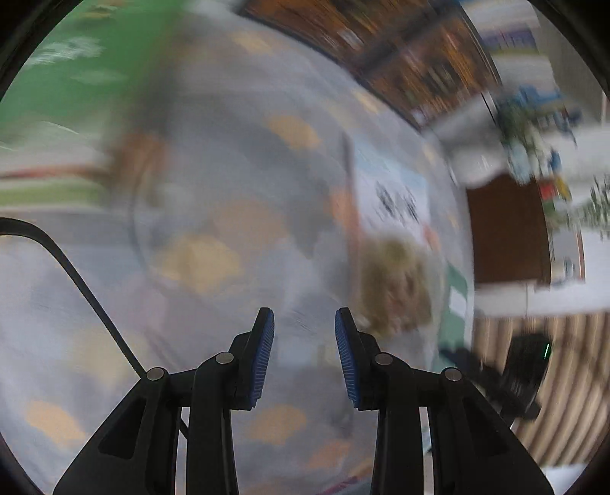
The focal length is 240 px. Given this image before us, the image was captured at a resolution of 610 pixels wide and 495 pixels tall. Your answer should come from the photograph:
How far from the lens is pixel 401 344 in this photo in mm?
253

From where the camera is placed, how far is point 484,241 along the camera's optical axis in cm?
49.1

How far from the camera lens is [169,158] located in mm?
133

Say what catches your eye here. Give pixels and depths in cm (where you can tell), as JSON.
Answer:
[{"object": "picture book", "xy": [397, 267], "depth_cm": 25.8}, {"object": "brown cabinet", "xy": [507, 236]}]

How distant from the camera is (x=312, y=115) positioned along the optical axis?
217 mm

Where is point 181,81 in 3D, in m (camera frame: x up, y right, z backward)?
(0.146, -0.102, -0.138)

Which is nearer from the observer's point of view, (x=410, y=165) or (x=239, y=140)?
(x=239, y=140)

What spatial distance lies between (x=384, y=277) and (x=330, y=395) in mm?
134

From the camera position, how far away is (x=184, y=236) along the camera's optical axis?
0.447 ft

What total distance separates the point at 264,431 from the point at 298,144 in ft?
0.820

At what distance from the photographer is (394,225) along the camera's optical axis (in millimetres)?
266

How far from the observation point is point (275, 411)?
15.6 cm

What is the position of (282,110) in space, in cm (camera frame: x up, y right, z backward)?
(13.8, -1.9, -19.5)

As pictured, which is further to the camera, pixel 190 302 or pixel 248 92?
pixel 248 92

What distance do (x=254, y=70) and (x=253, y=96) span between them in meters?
0.044

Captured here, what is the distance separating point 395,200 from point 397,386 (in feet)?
0.845

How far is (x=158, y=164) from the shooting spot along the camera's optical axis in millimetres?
128

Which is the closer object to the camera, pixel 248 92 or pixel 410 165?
pixel 248 92
